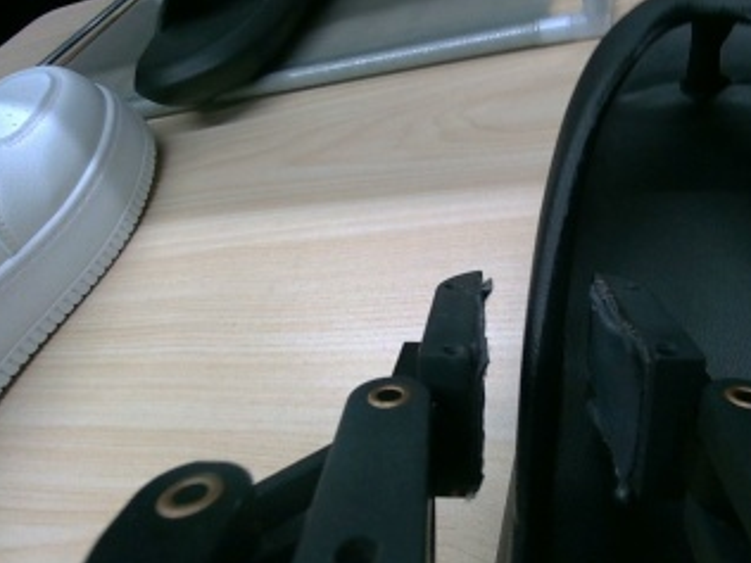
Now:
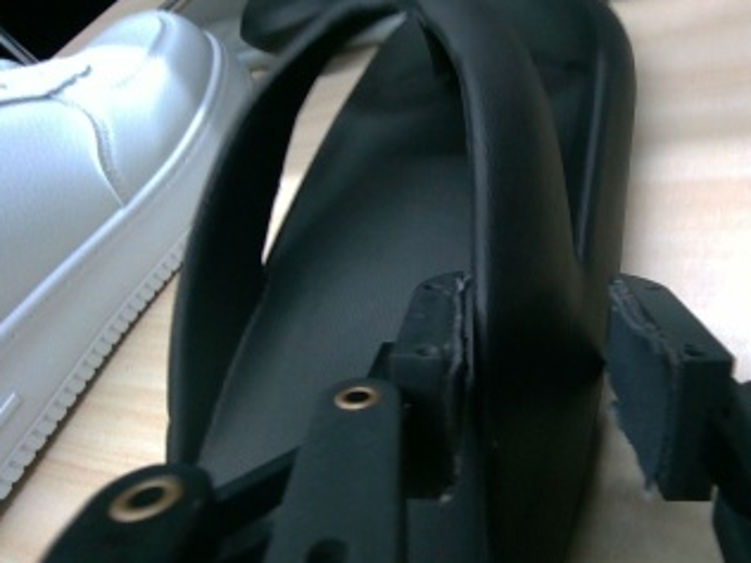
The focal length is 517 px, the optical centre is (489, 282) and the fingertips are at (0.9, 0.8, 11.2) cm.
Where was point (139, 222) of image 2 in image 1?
[29, 269]
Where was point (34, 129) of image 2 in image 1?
out of view
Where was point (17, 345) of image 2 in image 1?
out of view
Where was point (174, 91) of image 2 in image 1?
[65, 145]
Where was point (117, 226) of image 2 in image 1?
[6, 274]
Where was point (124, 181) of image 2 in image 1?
[12, 232]
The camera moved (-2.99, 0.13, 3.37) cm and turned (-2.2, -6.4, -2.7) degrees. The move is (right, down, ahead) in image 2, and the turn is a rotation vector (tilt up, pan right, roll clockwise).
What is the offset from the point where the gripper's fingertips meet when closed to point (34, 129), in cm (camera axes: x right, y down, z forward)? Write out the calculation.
Same point in image 1: out of view, so can't triangulate
Depth by eye ≈ 18.1 cm
Right of the camera ≈ -16.1 cm
Down from the camera ≈ -5.4 cm
From the fingertips = (right, down, depth) − fingertips = (-16.1, -5.4, 18.1) − (0.9, 0.8, 11.2) = (-17.0, -6.2, 6.9) cm
Between the fingers? no
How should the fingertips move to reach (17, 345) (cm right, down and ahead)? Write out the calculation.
Same point in image 1: out of view, so can't triangulate
Depth by eye ≈ 16.8 cm
Right of the camera ≈ -15.5 cm
Down from the camera ≈ 2.1 cm
From the fingertips = (right, down, depth) − fingertips = (-15.5, 2.1, 16.8) − (0.9, 0.8, 11.2) = (-16.4, 1.3, 5.6) cm
Between the fingers? no
